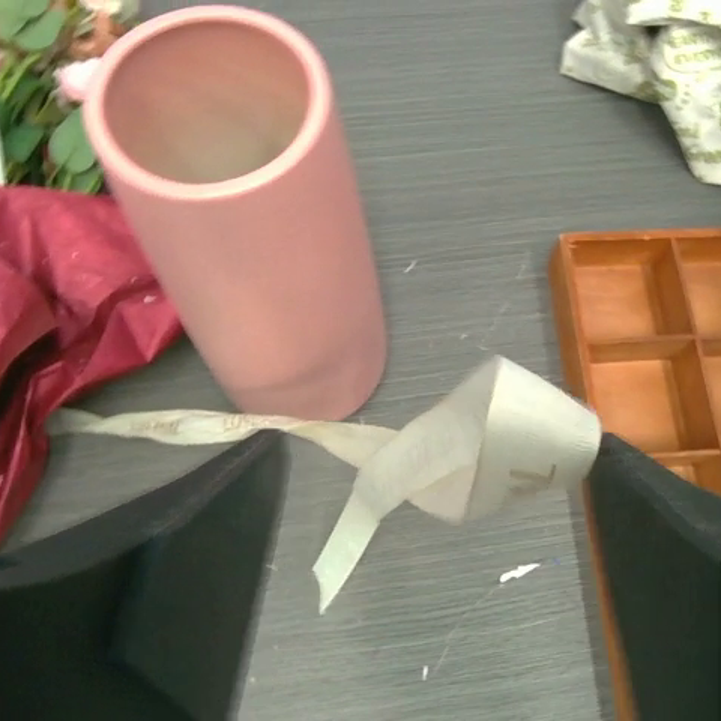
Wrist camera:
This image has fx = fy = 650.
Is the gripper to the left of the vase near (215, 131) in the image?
No

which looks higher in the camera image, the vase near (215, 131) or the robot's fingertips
The vase near (215, 131)

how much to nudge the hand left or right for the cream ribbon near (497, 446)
Right 1.5 centimetres

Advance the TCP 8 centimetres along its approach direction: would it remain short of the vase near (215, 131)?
Yes

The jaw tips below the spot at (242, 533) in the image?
No

